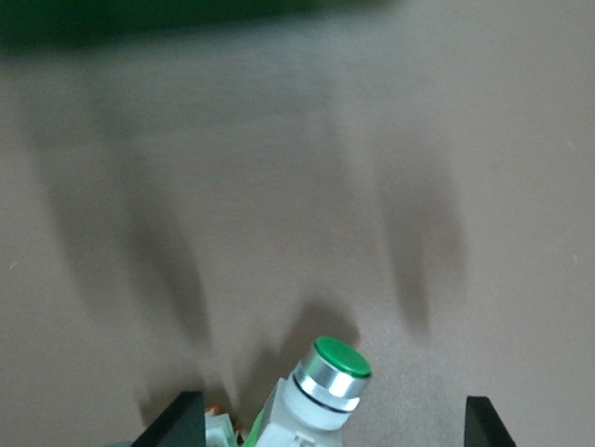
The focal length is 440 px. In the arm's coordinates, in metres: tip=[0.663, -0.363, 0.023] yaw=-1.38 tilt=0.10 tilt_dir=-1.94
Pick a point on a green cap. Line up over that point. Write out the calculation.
Green cap: pixel (344, 357)
Spot straight below the gripper: (336, 422)
Gap right in the picture ≈ 0.003 m
Gap up in the picture ≈ 0.023 m
Picture right, in the arm's axes = (cos(yaw), sin(yaw)) = (cos(-1.38), sin(-1.38)) = (0.190, -0.982)
Picture up, in the arm's axes = (-sin(yaw), cos(yaw)) = (0.982, 0.190)
Move = gap right × picture right + gap up × picture up = 0.003 × (0.190, -0.982) + 0.023 × (0.982, 0.190) = (0.023, 0.001) m
Target = tip + move = (0.663, -0.363) + (0.023, 0.001) = (0.686, -0.362) m
Distance to move = √(0.023² + 0.001²) = 0.023 m
Already lined up (within 0.02 m)? 0.023 ≥ 0.02, so no
